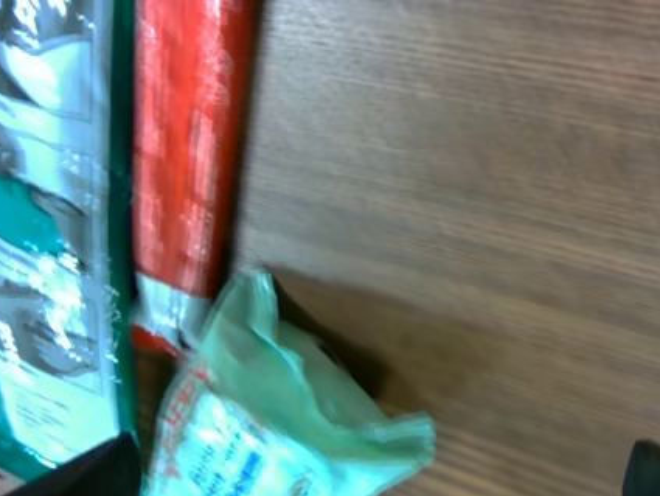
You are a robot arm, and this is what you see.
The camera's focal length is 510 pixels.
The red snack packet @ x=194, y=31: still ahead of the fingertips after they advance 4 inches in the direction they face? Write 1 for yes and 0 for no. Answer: 0
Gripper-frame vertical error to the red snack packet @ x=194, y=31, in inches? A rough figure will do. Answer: 3 up
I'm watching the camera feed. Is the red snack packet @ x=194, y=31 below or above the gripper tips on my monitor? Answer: above
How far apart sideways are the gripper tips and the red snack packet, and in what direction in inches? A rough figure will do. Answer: 2 to the left
